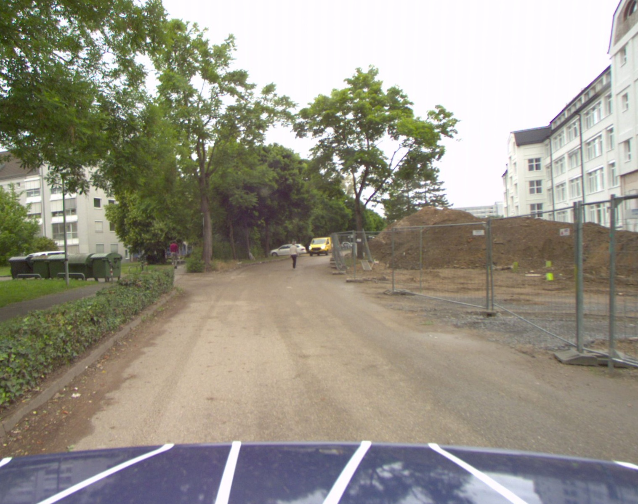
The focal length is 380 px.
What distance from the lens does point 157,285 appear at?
977 cm

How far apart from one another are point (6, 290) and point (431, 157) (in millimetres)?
19593

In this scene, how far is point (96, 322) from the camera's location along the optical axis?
5140 millimetres

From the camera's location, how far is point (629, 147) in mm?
38409

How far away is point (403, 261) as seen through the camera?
884 inches

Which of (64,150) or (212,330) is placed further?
(212,330)

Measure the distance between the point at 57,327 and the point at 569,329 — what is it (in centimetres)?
875

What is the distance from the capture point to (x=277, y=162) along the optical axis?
3227 centimetres

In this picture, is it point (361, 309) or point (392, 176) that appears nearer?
point (361, 309)

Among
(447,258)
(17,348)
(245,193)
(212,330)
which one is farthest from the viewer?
(245,193)

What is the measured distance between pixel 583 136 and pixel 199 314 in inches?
2475

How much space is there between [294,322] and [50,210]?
51.0m

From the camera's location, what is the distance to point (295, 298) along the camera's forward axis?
12.2 metres

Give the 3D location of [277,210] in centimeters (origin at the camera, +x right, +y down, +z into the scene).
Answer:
(-411, -371, 3475)

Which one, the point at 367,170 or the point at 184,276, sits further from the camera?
the point at 367,170

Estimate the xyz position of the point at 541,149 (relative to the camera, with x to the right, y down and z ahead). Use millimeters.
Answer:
(36587, -17495, 75706)

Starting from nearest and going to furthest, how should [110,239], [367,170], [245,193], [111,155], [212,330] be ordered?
[111,155], [212,330], [245,193], [367,170], [110,239]

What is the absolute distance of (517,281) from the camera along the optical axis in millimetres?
15410

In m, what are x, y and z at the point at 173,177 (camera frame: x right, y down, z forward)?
(-4.16, -2.12, 10.20)

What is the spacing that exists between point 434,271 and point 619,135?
1173 inches

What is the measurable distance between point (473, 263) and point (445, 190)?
6647 centimetres

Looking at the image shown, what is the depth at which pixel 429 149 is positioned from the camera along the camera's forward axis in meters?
20.6

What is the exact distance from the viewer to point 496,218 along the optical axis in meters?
23.8
